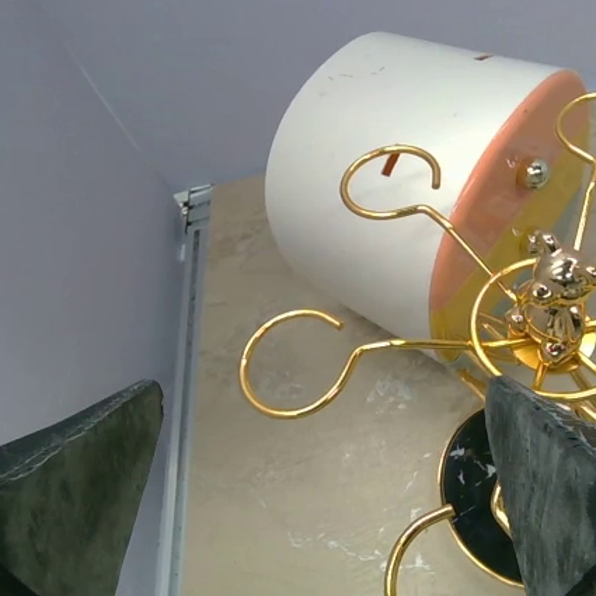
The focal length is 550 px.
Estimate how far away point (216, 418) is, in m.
0.565
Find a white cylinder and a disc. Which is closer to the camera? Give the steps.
White cylinder: pixel (480, 110), depth ≈ 34.7 cm
Disc: pixel (467, 476), depth ≈ 45.9 cm
Comparison: 34.7 < 45.9
Closer to the camera: white cylinder
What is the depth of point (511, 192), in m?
0.370
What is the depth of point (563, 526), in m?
0.096
